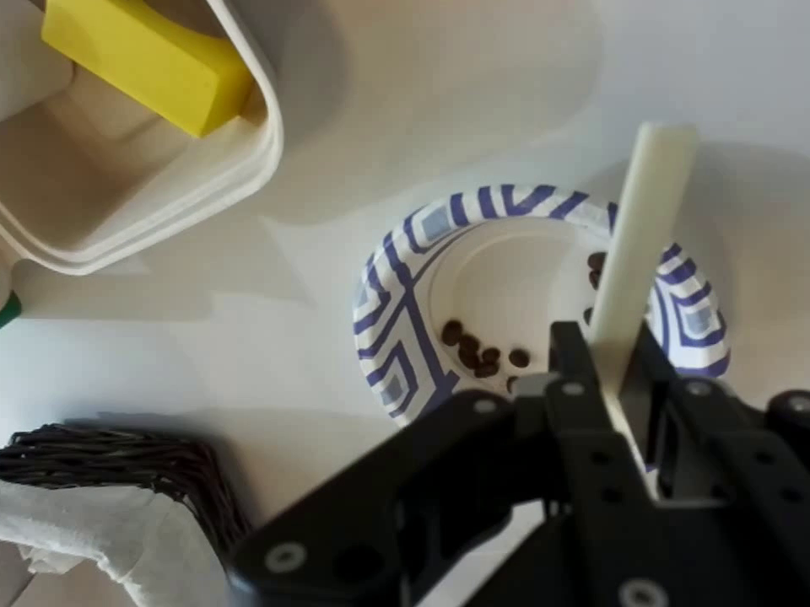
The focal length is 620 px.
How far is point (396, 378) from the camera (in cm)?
27.3
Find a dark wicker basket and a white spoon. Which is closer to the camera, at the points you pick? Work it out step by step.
Dark wicker basket: at (126, 460), depth ≈ 35.4 cm
White spoon: at (645, 239), depth ≈ 14.1 cm
Depths: 14.1 < 35.4
Answer: white spoon
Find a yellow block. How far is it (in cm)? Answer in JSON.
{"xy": [151, 68], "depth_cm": 21.3}
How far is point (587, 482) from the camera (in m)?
0.09
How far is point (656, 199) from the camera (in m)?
0.14
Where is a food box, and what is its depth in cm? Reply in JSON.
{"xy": [268, 143], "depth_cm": 21.3}
